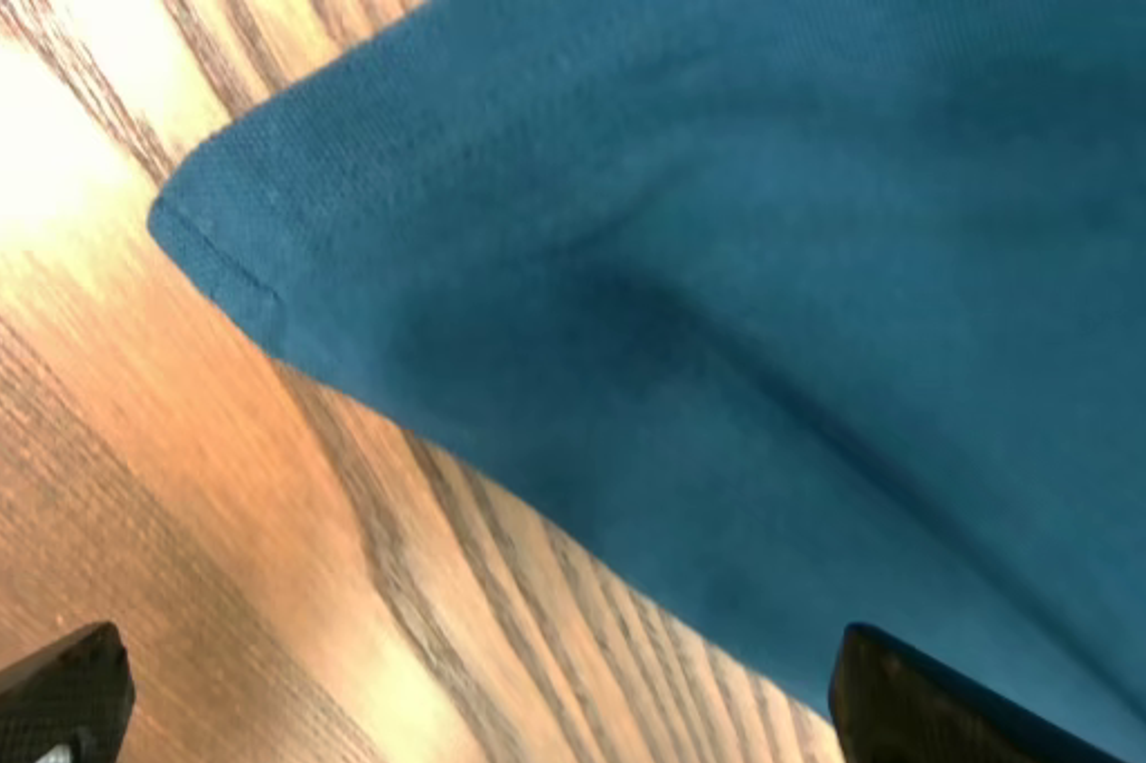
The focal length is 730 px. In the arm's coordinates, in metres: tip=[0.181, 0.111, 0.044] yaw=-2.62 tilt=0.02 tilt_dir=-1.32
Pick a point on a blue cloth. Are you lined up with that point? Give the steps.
Blue cloth: pixel (746, 256)
Spot straight below the gripper: (481, 448)
Gap right in the image ≈ 0.047 m
Gap up in the image ≈ 0.040 m
Image right, in the arm's axes = (cos(yaw), sin(yaw)) = (cos(-2.62), sin(-2.62)) = (-0.867, -0.498)
Image up, in the arm's axes = (-sin(yaw), cos(yaw)) = (0.498, -0.867)
Move = gap right × image right + gap up × image up = 0.047 × (-0.867, -0.498) + 0.040 × (0.498, -0.867) = (-0.021, -0.058) m
Goal = tip + move = (0.181, 0.111) + (-0.021, -0.058) = (0.160, 0.053) m
Length of the move = √((-0.021)² + (-0.058)²) = 0.062 m
Lined up (within 0.02 m)? 0.062 ≥ 0.02, so no
